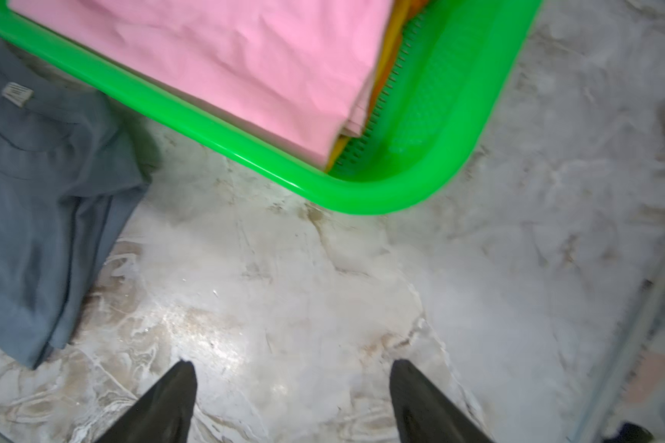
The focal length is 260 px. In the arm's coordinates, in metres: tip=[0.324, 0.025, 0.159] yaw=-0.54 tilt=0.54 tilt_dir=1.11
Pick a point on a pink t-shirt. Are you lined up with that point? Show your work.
Pink t-shirt: at (230, 59)
Spot straight below the gripper: (303, 299)
Gap right in the image ~ -0.051 m
Gap up in the image ~ 0.167 m
Image right, in the arm's axes = (cos(yaw), sin(yaw)) = (cos(-0.54), sin(-0.54)) = (0.858, -0.514)
Image up, in the arm's axes = (-sin(yaw), cos(yaw)) = (0.514, 0.858)
Move = gap right * image right + gap up * image up = -0.051 * (0.858, -0.514) + 0.167 * (0.514, 0.858) = (0.042, 0.169) m
Target = tip + move = (0.324, 0.025) + (0.042, 0.169) = (0.366, 0.194) m
Distance to move = sqrt(0.042**2 + 0.169**2) = 0.174 m
Lined up (within 0.02 m)? 0.174 >= 0.02, so no
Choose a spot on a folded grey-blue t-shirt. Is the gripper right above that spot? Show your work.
Folded grey-blue t-shirt: at (13, 178)
Spot straight below the gripper: (303, 299)
Gap right in the image ~ -0.277 m
Gap up in the image ~ 0.103 m
Image right, in the arm's axes = (cos(yaw), sin(yaw)) = (cos(-0.54), sin(-0.54)) = (0.858, -0.514)
Image up, in the arm's axes = (-sin(yaw), cos(yaw)) = (0.514, 0.858)
Move = gap right * image right + gap up * image up = -0.277 * (0.858, -0.514) + 0.103 * (0.514, 0.858) = (-0.185, 0.231) m
Target = tip + move = (0.324, 0.025) + (-0.185, 0.231) = (0.139, 0.256) m
Distance to move = sqrt((-0.185)**2 + 0.231**2) = 0.296 m
Lined up (within 0.02 m)? 0.296 >= 0.02, so no
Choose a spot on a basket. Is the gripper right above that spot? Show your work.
Basket: at (370, 198)
Spot straight below the gripper: (303, 299)
Gap right in the image ~ 0.039 m
Gap up in the image ~ 0.071 m
Image right, in the arm's axes = (cos(yaw), sin(yaw)) = (cos(-0.54), sin(-0.54)) = (0.858, -0.514)
Image up, in the arm's axes = (-sin(yaw), cos(yaw)) = (0.514, 0.858)
Move = gap right * image right + gap up * image up = 0.039 * (0.858, -0.514) + 0.071 * (0.514, 0.858) = (0.070, 0.041) m
Target = tip + move = (0.324, 0.025) + (0.070, 0.041) = (0.394, 0.066) m
Distance to move = sqrt(0.070**2 + 0.041**2) = 0.081 m
Lined up (within 0.02 m)? 0.081 >= 0.02, so no
